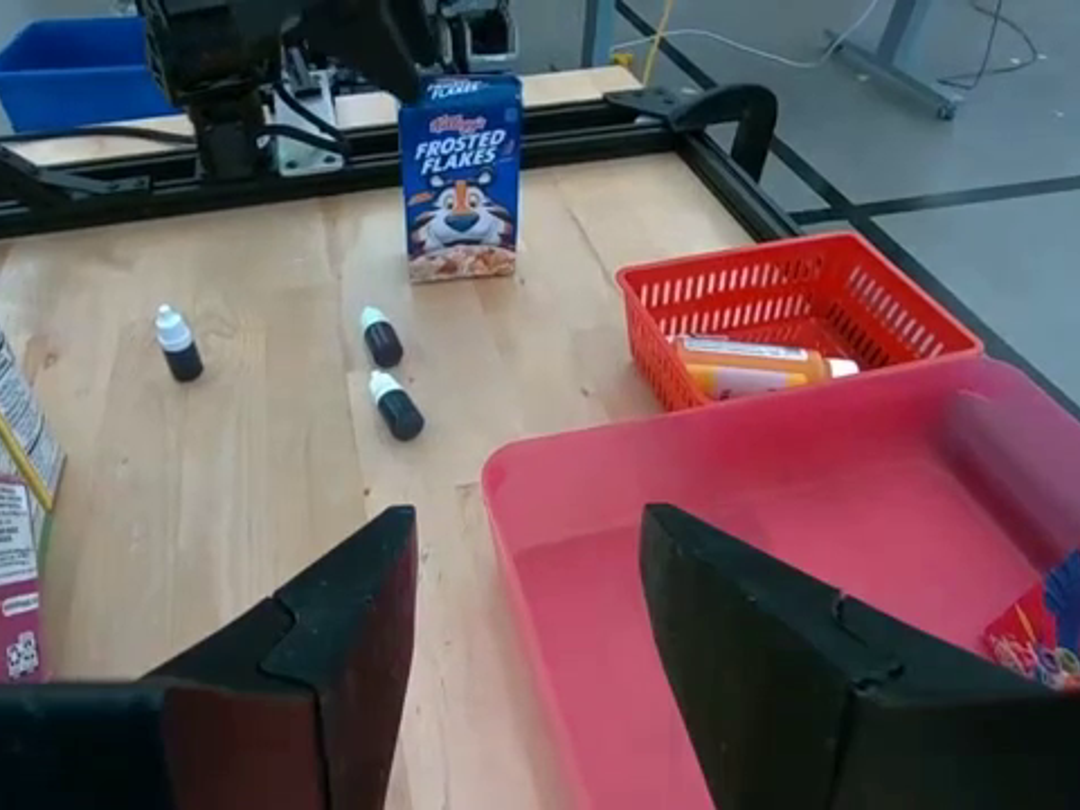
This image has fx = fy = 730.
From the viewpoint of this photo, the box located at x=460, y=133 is 42.5 centimeters away.
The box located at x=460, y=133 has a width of 7.0 centimeters.
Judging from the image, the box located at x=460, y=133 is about 12.6 centimeters long.
